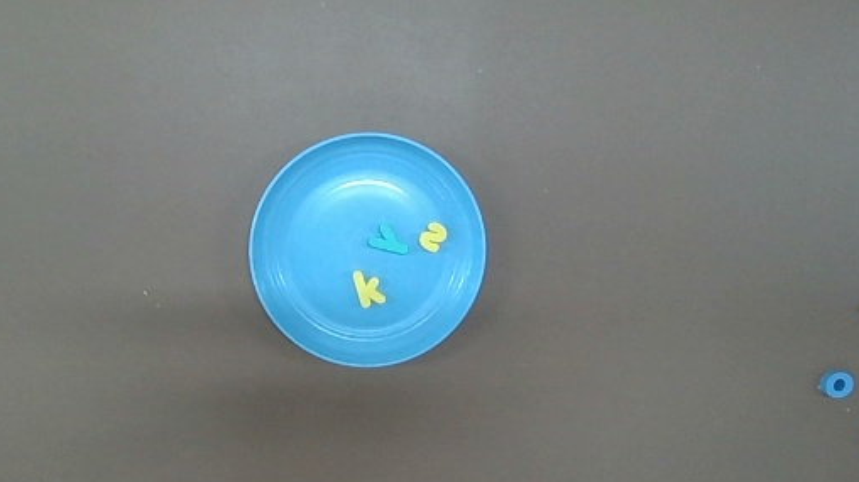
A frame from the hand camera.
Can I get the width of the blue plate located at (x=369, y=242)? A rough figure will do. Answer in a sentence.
I'd put it at 20cm.
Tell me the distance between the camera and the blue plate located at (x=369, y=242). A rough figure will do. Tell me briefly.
Somewhere near 56cm.
